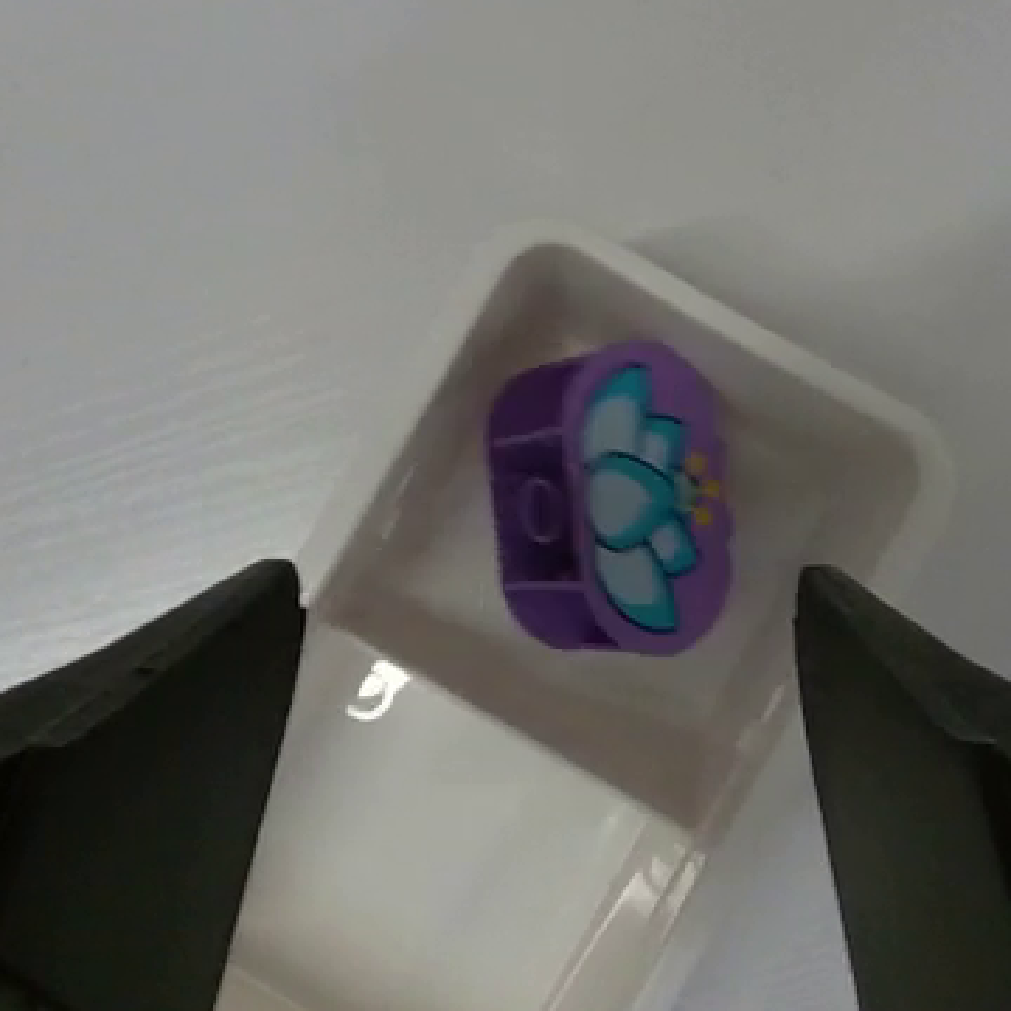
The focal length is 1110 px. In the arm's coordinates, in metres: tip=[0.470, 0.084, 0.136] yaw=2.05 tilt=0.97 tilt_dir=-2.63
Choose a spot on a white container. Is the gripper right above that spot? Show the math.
White container: pixel (509, 829)
Spot straight below the gripper: (585, 578)
Offset right in the image ≈ -0.018 m
Offset up in the image ≈ -0.058 m
Image right, in the arm's axes = (cos(yaw), sin(yaw)) = (cos(2.05), sin(2.05)) = (-0.461, 0.887)
Image up, in the arm's axes = (-sin(yaw), cos(yaw)) = (-0.887, -0.461)
Move = offset right × image right + offset up × image up = -0.018 × (-0.461, 0.887) + (-0.058) × (-0.887, -0.461) = (0.060, 0.011) m
Target = tip + move = (0.470, 0.084) + (0.060, 0.011) = (0.530, 0.095) m
Length of the move = √(0.060² + 0.011²) = 0.061 m
Lined up (within 0.02 m)? 0.061 ≥ 0.02, so no
